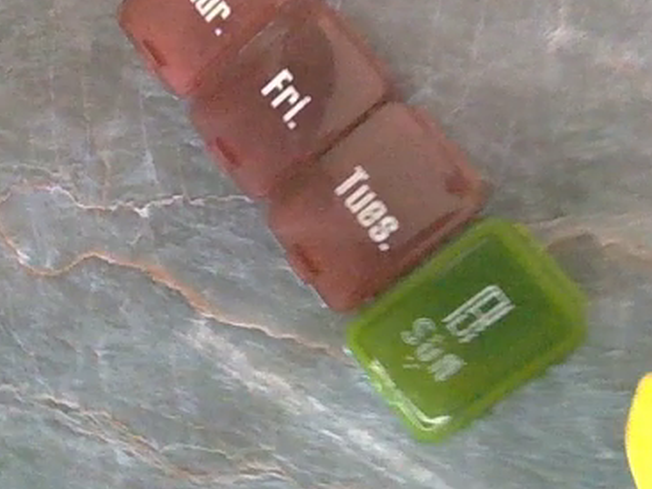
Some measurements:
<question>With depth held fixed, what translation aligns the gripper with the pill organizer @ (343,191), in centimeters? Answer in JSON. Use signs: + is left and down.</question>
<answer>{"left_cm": -0.9, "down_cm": -0.3}</answer>
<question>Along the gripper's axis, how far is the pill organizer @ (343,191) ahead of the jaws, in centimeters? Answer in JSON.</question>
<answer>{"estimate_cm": 5.4}</answer>
